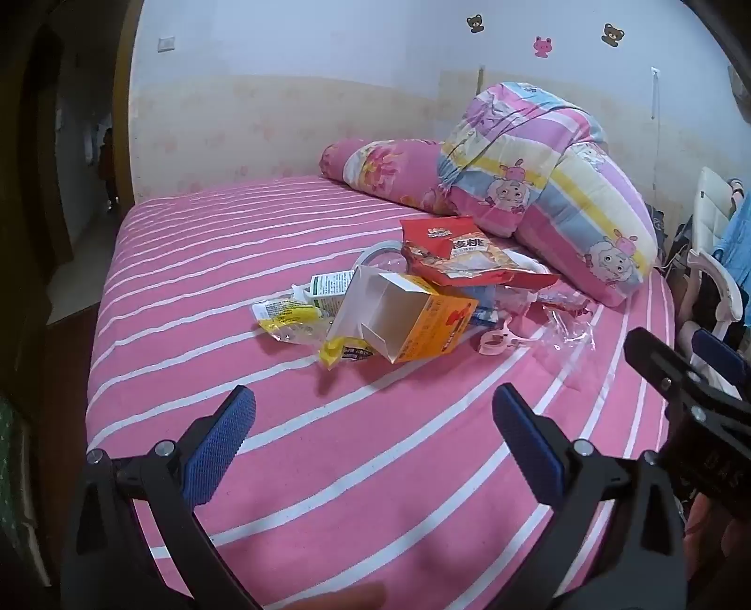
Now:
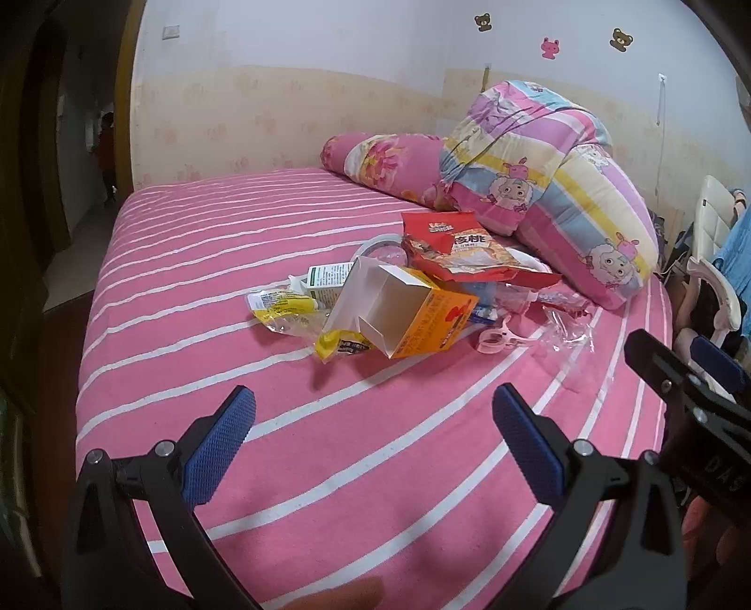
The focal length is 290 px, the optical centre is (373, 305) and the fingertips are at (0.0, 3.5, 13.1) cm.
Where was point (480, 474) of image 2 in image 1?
[484, 473]
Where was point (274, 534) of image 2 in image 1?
[285, 535]
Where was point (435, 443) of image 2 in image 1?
[440, 444]
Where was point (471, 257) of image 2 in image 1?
[470, 261]
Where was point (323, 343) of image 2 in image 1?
[328, 350]
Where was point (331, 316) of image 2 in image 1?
[334, 323]
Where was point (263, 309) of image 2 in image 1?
[267, 319]
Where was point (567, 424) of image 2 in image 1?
[568, 424]
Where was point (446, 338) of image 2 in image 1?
[448, 342]
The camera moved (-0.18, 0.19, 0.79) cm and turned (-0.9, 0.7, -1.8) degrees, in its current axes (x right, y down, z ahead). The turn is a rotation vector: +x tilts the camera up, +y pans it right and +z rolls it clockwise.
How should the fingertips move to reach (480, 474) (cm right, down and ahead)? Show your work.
Same point in image 1: (484, 473)
Lens distortion: too large to triangulate
Depth ≈ 19.7 cm
Right of the camera ≈ 8.8 cm
Down from the camera ≈ 13.9 cm
Offset = (right, down, depth) - fingertips = (8.8, 13.9, 19.7) - (0.0, 3.5, 13.1) = (8.8, 10.4, 6.6) cm
Would the fingertips close on that exact spot? no
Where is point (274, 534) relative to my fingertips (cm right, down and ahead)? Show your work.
Same point in image 1: (285, 535)
Lens distortion: too large to triangulate
Depth ≈ 14.1 cm
Right of the camera ≈ -6.7 cm
Down from the camera ≈ 15.4 cm
Offset = (right, down, depth) - fingertips = (-6.7, 15.4, 14.1) - (0.0, 3.5, 13.1) = (-6.7, 11.9, 1.0) cm
Would the fingertips close on that exact spot? no
